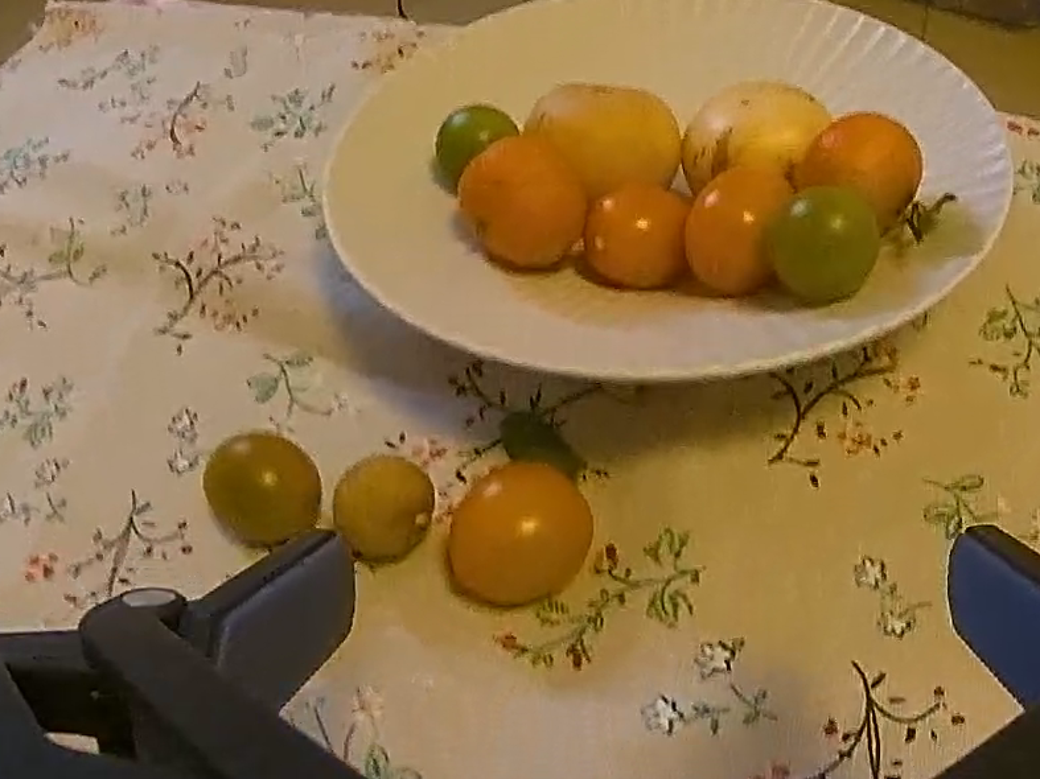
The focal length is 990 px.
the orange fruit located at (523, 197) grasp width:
3.3 centimeters
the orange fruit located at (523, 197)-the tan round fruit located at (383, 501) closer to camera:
the tan round fruit
